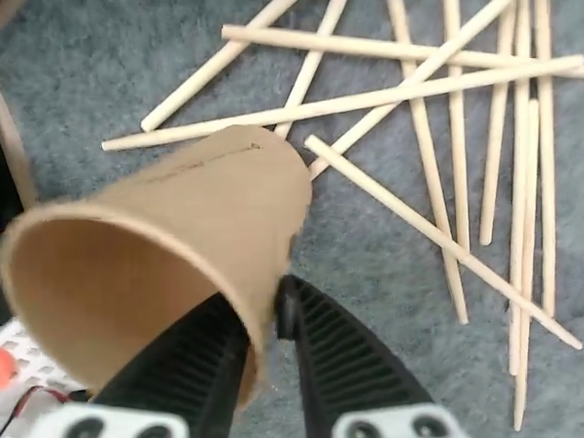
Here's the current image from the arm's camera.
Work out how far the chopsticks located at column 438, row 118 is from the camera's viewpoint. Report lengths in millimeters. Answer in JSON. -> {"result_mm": 196}
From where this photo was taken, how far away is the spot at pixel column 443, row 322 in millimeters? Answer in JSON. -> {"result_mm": 232}
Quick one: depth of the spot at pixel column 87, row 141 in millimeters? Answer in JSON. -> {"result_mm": 181}
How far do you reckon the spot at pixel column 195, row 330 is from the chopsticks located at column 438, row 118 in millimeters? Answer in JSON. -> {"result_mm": 150}
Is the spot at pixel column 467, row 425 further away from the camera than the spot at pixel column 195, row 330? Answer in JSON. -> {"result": true}
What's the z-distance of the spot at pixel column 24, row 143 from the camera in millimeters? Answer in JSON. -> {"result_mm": 178}
